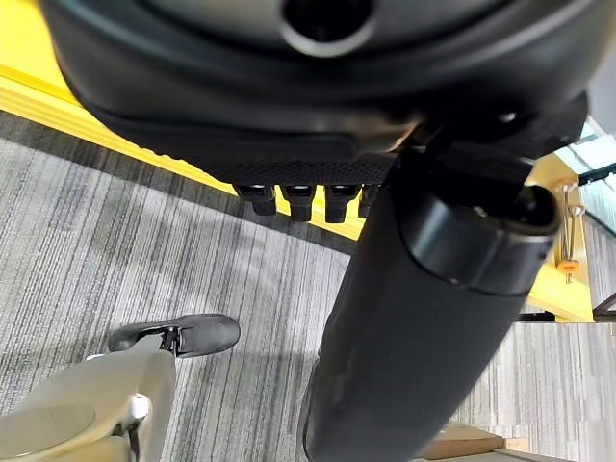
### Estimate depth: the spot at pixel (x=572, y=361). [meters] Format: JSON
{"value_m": 1.219}

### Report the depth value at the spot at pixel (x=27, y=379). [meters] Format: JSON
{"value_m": 0.439}

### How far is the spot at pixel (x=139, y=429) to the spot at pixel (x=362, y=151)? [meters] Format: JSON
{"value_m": 0.236}

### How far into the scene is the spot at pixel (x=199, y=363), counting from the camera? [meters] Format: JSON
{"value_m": 0.540}

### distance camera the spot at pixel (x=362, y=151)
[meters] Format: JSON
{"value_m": 0.061}

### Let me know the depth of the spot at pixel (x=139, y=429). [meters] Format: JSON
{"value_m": 0.194}

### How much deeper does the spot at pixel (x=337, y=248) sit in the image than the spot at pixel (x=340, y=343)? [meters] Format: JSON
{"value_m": 0.659}

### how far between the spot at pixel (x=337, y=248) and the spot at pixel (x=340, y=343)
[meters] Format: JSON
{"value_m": 0.660}

